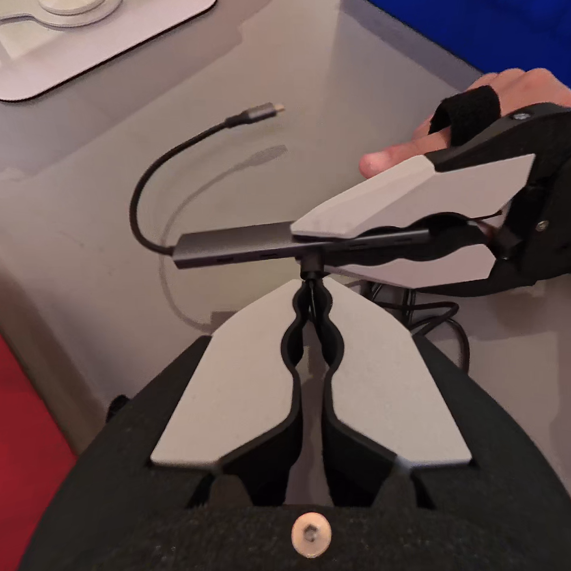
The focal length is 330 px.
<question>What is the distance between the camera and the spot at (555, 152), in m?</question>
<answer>0.124</answer>
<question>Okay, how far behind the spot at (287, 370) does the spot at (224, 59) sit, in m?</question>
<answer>0.232</answer>
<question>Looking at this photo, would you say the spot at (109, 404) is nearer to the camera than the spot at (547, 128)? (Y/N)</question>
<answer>N</answer>
